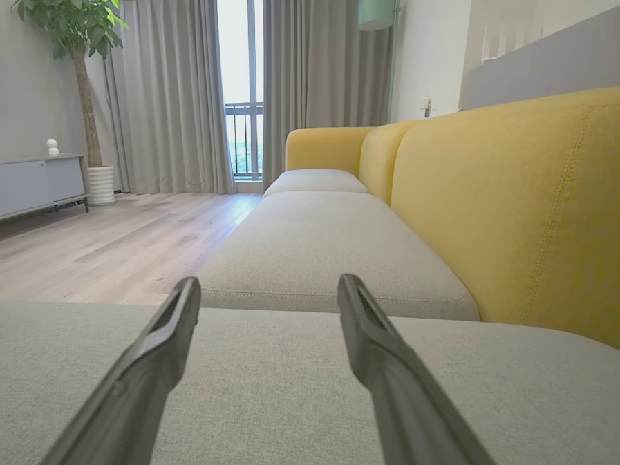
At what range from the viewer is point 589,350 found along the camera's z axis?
0.429 m

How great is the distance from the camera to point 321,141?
9.057ft

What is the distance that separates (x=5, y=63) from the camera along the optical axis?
2289mm

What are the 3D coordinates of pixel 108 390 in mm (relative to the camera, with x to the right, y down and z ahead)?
(-40, 32, 61)

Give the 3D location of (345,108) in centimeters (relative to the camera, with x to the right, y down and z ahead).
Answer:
(34.1, -122.6, 354.1)

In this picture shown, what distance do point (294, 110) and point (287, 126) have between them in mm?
165

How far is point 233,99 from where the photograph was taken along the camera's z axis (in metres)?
3.705

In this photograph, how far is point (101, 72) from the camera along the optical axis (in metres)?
3.417

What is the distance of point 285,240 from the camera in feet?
2.694

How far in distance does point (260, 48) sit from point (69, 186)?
7.550 feet

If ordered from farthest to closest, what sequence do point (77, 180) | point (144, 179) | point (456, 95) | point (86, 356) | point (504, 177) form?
1. point (144, 179)
2. point (77, 180)
3. point (456, 95)
4. point (504, 177)
5. point (86, 356)

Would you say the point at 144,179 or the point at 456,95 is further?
the point at 144,179

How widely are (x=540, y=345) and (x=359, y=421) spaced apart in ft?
0.921

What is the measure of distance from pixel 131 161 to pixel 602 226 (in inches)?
160.47

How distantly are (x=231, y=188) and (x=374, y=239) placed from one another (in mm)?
3113

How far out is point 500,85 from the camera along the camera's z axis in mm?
1375

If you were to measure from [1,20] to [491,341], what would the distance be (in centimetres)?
351.6

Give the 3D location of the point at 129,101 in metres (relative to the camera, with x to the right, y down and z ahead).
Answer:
(-1.944, -1.420, 3.547)

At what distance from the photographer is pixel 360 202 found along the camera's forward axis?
1.359 m

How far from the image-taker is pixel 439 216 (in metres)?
0.936

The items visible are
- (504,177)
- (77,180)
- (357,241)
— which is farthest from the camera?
(77,180)

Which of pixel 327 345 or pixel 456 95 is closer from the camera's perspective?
pixel 327 345
